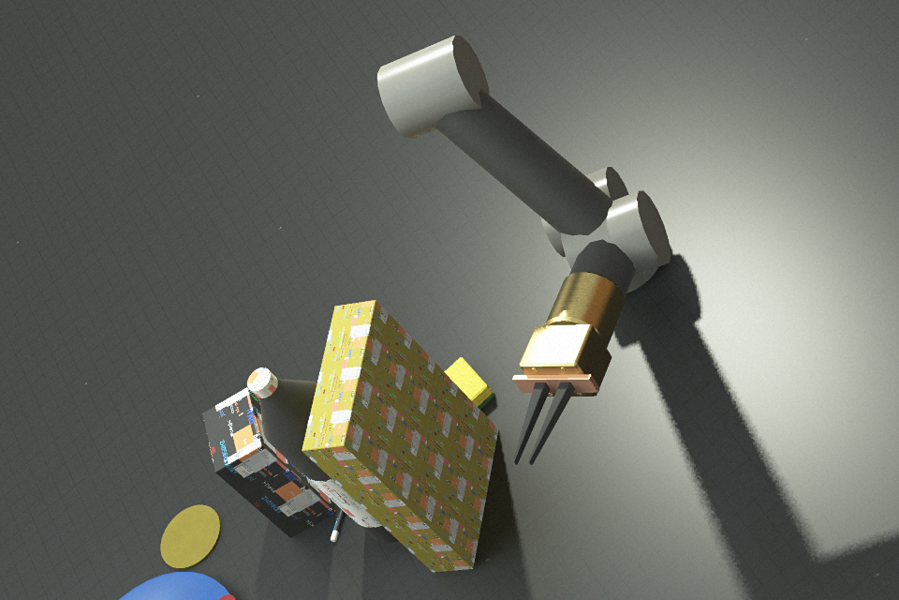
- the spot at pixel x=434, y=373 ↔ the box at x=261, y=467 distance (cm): 25
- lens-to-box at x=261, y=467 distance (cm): 285
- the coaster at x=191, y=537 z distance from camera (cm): 304
